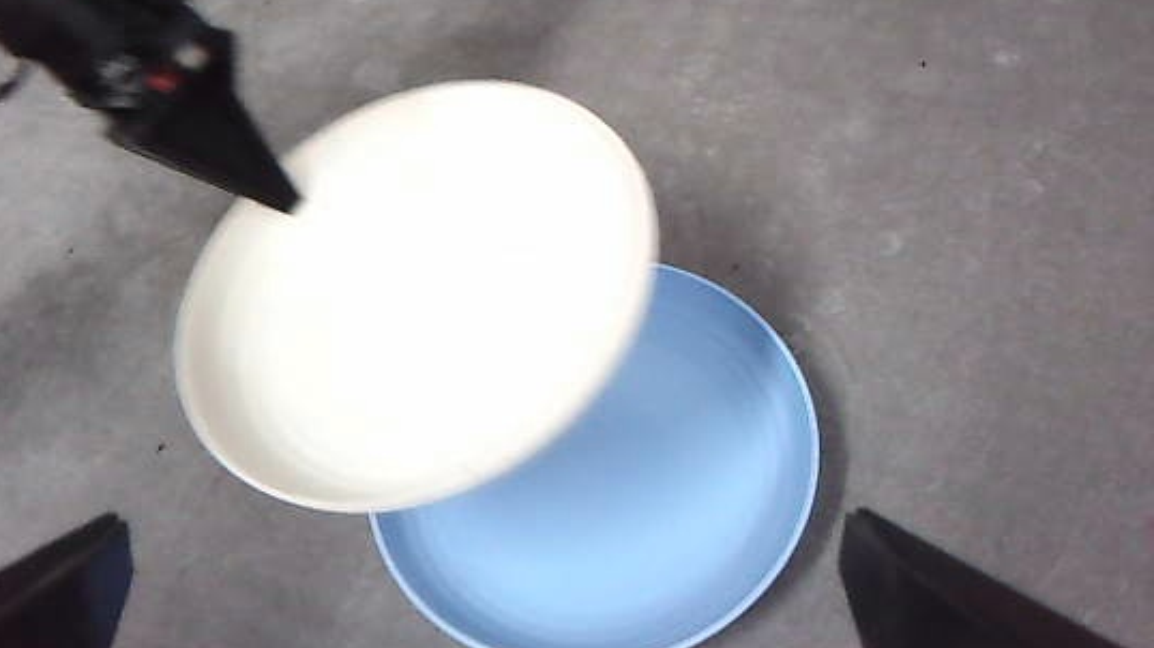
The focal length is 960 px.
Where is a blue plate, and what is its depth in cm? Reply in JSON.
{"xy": [608, 554], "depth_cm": 41.5}
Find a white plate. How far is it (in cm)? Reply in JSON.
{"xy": [393, 340], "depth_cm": 40.0}
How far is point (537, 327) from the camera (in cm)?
38.1
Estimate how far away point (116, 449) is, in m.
0.51
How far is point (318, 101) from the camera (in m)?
0.64
